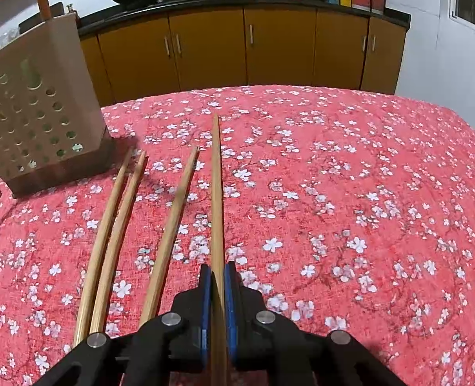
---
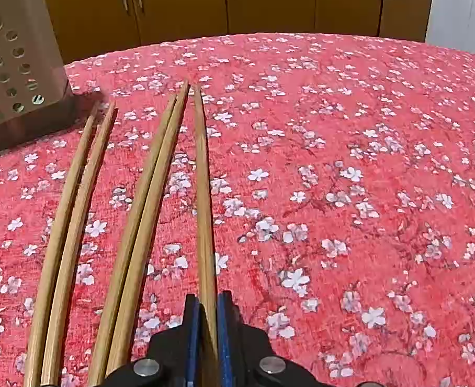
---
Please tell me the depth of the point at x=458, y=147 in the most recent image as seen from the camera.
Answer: about 8.1 inches
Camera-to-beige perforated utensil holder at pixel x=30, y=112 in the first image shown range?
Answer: about 5.2 inches
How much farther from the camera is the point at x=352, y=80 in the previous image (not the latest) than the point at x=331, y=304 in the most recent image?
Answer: 48.7 inches
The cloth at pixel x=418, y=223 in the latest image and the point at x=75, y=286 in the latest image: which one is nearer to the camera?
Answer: the point at x=75, y=286 in the latest image
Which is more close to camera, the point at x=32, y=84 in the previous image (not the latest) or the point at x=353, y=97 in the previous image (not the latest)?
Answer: the point at x=32, y=84 in the previous image (not the latest)
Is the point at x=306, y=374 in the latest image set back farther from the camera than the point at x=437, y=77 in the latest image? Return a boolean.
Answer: false
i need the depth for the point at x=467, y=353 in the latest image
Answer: about 4.1 inches
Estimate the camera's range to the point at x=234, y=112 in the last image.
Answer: about 9.1 inches
